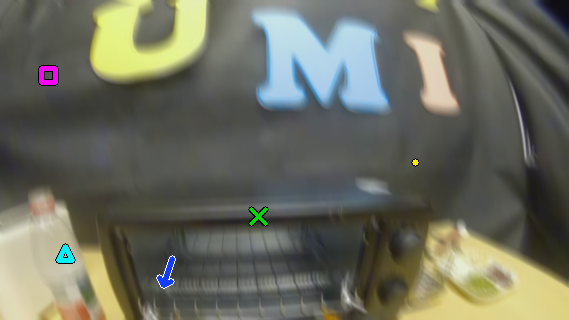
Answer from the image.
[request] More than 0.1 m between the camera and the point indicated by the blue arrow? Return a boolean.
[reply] True
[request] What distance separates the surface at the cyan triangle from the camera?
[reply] 0.186 m
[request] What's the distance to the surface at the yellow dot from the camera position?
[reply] 0.674 m
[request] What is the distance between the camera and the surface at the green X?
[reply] 0.221 m
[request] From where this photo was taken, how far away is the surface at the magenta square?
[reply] 0.436 m
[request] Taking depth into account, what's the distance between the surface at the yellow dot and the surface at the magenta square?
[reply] 1.033 m
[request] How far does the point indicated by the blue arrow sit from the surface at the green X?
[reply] 0.224 m
